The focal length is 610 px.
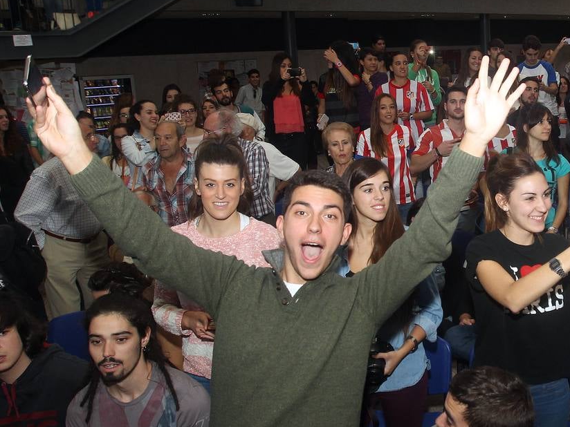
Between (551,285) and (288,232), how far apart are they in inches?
37.7

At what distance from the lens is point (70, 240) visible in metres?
4.29

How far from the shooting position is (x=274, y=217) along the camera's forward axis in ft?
14.9

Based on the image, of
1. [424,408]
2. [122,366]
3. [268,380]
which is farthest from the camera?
[424,408]

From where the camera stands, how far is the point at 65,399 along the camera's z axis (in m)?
2.56

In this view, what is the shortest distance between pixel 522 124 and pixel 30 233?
12.1ft

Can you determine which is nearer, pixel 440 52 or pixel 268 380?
pixel 268 380

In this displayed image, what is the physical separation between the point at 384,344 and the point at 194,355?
83 centimetres

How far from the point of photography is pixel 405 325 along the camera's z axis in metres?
2.63

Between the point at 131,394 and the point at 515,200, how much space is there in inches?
64.2

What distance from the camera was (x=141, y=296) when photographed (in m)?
3.30

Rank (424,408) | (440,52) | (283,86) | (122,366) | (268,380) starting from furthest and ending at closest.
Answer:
1. (440,52)
2. (283,86)
3. (424,408)
4. (122,366)
5. (268,380)

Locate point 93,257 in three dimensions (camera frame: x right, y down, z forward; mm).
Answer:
(-1355, 307, 4520)

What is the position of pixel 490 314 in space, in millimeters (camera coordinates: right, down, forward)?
(823, 405, 2410)

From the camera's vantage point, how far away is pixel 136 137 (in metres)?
4.99

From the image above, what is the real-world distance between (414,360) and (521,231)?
724mm

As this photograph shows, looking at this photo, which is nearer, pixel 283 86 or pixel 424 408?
pixel 424 408

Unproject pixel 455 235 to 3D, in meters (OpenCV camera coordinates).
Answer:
(1.09, 0.14, 3.84)

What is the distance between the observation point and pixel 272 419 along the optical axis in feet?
5.10

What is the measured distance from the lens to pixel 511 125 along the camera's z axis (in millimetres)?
5528

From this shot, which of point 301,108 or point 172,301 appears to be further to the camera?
point 301,108

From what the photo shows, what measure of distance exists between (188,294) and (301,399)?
16.4 inches

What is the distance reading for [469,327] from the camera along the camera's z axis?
3420mm
